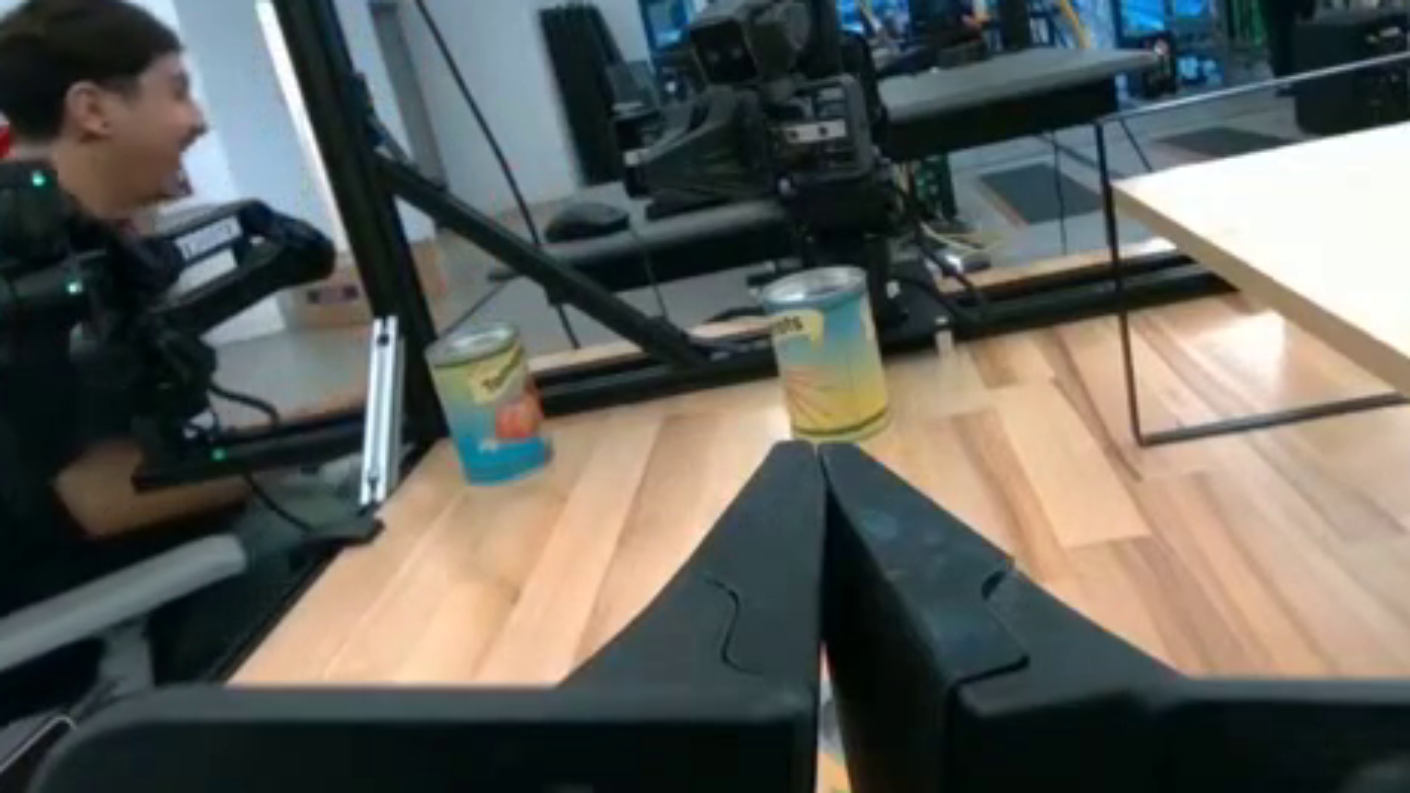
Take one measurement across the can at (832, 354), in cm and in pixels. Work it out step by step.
Real size ≈ 6.2 cm
Edges: (779, 366), (877, 345)
Apparent size = √((877 - 779)² + (366 - 345)²) = 100 px
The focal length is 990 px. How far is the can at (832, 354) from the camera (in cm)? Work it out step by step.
Depth = focal length · real size / apparent size = 990 · 6.2 / 100 = 61.4 cm
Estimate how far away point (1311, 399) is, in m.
0.540
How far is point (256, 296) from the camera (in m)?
0.909
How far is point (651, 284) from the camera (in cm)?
112.7
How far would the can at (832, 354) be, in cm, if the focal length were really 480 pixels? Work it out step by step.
Depth = focal length · real size / apparent size = 480 · 6.2 / 100 = 29.8 cm
